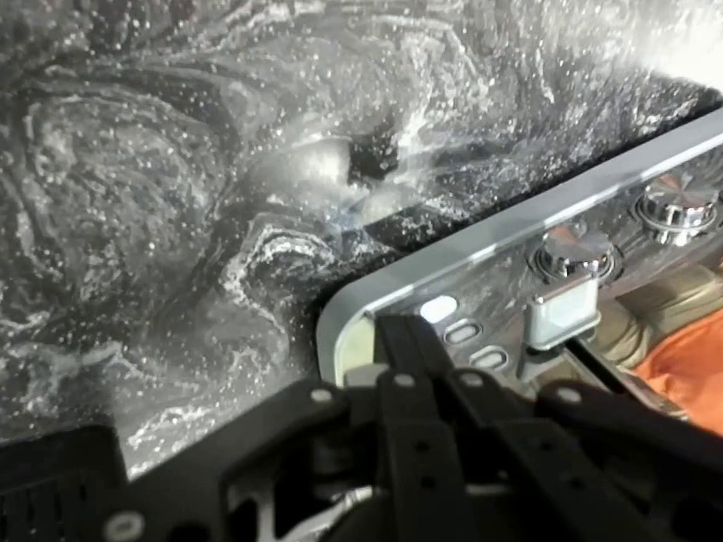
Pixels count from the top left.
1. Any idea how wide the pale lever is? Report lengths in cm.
about 3.1 centimeters
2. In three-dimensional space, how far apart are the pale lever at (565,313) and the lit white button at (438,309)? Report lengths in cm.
about 5.0 centimeters
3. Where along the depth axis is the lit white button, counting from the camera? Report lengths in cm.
about 25.2 centimeters
